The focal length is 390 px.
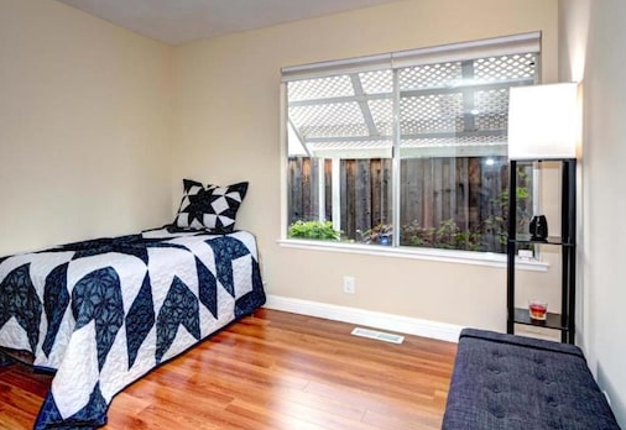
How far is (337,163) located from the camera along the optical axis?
10.3 feet

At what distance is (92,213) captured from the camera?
2.98 meters

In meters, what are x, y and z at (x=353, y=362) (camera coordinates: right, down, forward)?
(0.24, 0.88, 2.39)

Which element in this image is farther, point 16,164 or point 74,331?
point 16,164

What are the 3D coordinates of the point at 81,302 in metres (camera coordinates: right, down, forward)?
(-1.07, 0.40, 1.82)

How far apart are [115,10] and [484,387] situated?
3.25 meters

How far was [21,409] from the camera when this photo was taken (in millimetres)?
1911

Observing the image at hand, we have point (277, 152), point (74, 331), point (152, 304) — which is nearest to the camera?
point (74, 331)

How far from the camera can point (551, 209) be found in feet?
7.78

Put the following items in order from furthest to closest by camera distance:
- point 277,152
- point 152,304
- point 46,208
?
point 277,152 > point 46,208 > point 152,304

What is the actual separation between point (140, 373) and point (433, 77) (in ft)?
8.58

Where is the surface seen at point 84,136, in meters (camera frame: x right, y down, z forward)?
(-1.71, -0.59, 2.90)

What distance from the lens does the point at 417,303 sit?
9.18 ft

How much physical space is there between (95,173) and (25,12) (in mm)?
1133

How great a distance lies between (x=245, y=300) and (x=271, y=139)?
1.31 metres

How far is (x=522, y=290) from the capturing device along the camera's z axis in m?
2.49

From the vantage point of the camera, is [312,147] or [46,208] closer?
[46,208]

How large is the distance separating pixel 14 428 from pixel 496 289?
2.68 meters

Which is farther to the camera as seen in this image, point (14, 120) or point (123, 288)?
point (14, 120)

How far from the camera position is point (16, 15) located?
242cm

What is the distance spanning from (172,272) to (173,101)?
6.44ft

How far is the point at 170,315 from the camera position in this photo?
2326 millimetres

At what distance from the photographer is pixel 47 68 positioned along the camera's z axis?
103 inches
